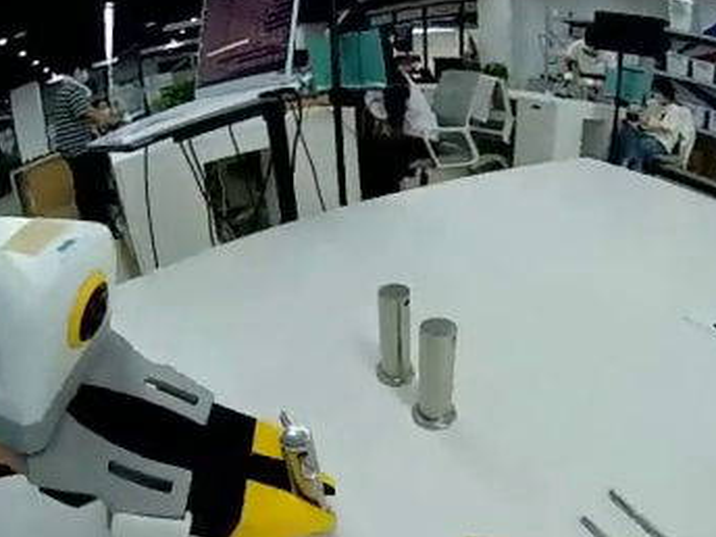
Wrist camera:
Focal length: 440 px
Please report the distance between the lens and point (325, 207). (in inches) Somewhere near 85.8 inches.
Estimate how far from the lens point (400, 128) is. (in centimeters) That's 243.0 centimeters.
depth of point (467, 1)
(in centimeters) 528.3 centimeters, roughly.
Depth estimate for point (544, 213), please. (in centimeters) About 57.7 centimeters from the camera.
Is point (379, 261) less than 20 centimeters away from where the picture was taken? No.
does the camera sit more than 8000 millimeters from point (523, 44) No.
